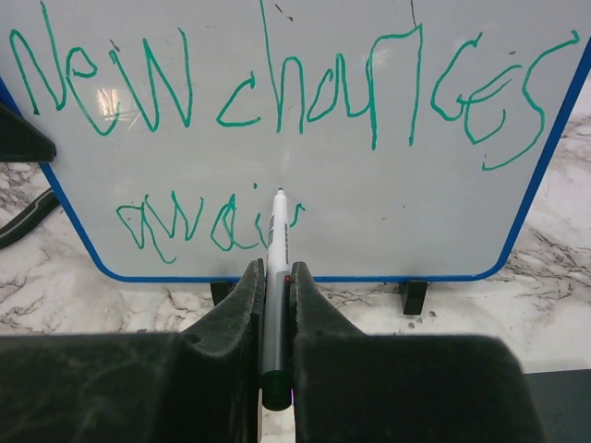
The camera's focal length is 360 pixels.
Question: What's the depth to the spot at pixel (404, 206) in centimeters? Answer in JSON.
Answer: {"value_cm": 22.4}

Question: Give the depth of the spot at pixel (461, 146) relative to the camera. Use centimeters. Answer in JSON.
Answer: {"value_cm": 19.9}

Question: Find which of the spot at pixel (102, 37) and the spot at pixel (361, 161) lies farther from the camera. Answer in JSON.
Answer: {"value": "spot at pixel (361, 161)"}

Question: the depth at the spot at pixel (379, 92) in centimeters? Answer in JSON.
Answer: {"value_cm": 18.4}

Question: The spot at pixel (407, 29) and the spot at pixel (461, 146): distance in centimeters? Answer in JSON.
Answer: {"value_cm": 7.0}

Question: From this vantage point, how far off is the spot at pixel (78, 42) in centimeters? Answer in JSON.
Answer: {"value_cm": 17.1}

